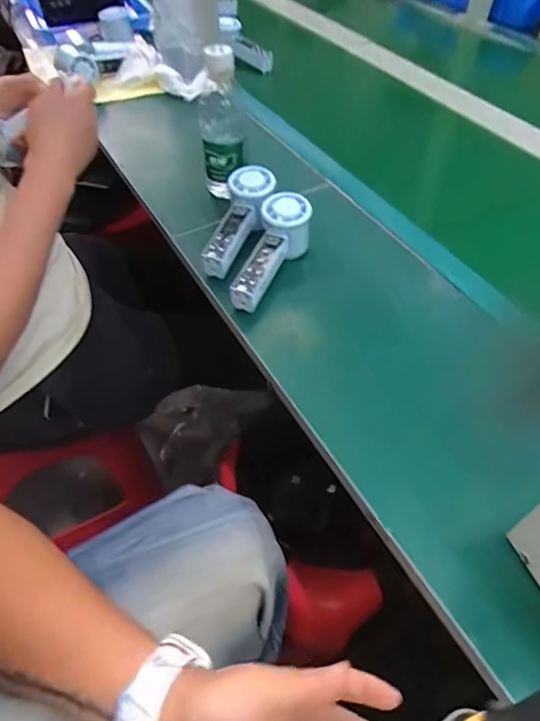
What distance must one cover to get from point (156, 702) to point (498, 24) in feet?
5.176

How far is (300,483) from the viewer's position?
0.646 metres

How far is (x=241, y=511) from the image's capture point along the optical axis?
44.8cm

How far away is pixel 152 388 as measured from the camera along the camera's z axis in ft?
2.332

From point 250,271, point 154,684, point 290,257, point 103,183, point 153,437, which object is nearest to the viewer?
point 154,684

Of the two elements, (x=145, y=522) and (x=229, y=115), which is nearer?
(x=145, y=522)

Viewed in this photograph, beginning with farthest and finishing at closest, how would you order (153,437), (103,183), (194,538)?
1. (153,437)
2. (103,183)
3. (194,538)

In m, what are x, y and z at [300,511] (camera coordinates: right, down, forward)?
(0.040, 0.198, 0.635)

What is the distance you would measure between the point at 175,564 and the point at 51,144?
1.543 feet

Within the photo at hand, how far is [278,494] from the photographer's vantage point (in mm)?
645

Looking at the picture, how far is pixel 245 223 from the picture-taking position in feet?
1.918

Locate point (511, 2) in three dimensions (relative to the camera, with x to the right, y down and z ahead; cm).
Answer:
(61.7, -91.2, 123.9)

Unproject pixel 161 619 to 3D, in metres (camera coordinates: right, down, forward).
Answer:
(-0.086, 0.205, 0.384)

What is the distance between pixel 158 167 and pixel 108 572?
667 millimetres

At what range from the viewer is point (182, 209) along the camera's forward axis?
0.937 m

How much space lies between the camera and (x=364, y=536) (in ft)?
1.982

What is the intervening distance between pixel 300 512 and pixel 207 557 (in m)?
0.242

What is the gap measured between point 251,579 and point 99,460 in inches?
32.00

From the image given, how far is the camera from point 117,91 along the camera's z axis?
2.857ft

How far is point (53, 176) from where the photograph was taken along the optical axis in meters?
0.584

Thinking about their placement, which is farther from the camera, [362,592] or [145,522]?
[362,592]

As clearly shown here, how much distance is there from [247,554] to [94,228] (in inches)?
34.13

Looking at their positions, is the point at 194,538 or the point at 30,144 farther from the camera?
the point at 30,144
